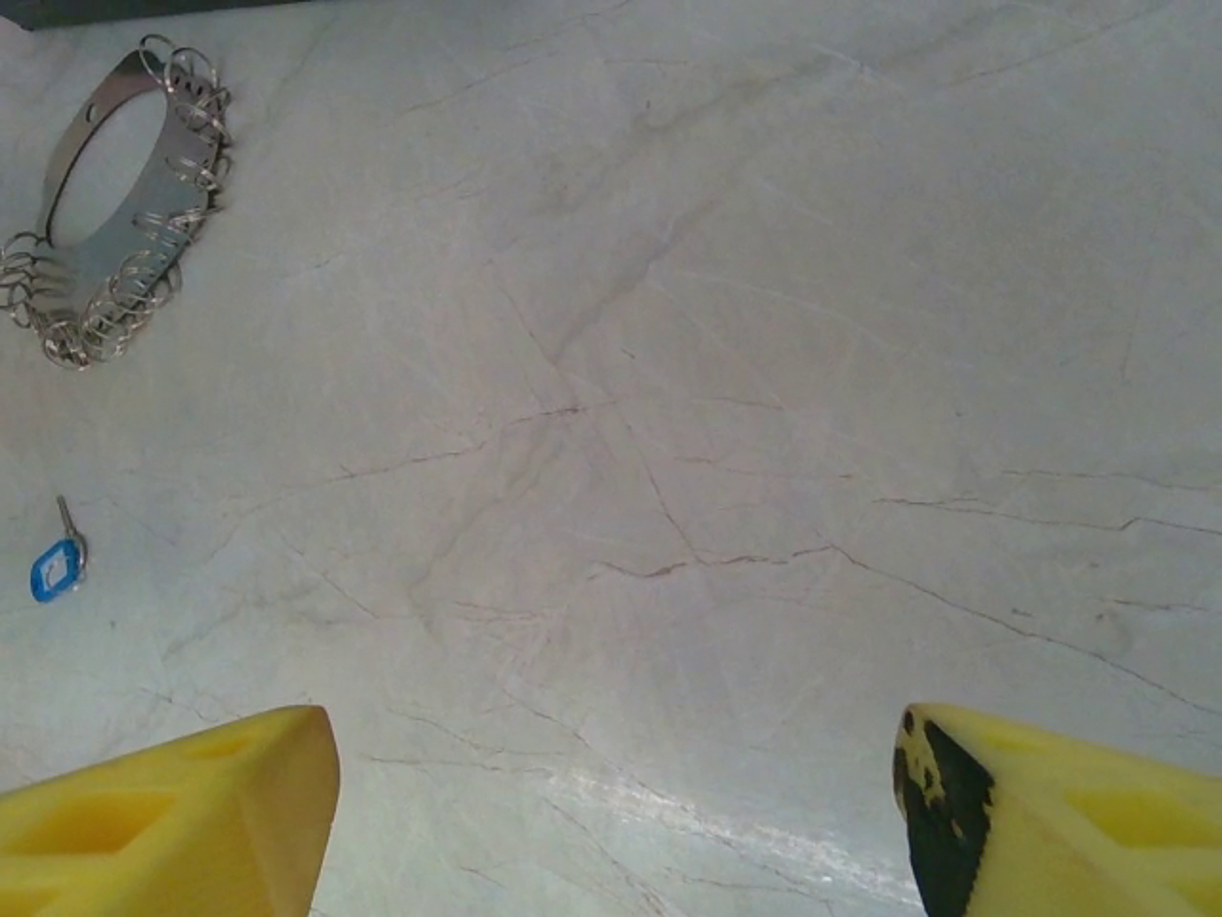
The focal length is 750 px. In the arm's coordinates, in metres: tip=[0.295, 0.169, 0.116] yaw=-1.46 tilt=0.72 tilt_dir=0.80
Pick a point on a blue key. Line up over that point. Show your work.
Blue key: at (58, 566)
Spot straight below the gripper: (819, 630)
Offset right in the image ≈ -0.377 m
Offset up in the image ≈ 0.006 m
Image right, in the arm's axes = (cos(yaw), sin(yaw)) = (cos(-1.46), sin(-1.46)) = (0.111, -0.994)
Image up, in the arm's axes = (-sin(yaw), cos(yaw)) = (0.994, 0.111)
Move = offset right × image right + offset up × image up = -0.377 × (0.111, -0.994) + 0.006 × (0.994, 0.111) = (-0.036, 0.375) m
Target = tip + move = (0.295, 0.169) + (-0.036, 0.375) = (0.259, 0.544) m
Distance to move = √((-0.036)² + 0.375²) = 0.377 m
Lined up before moving (within 0.02 m)? 0.377 ≥ 0.02, so no
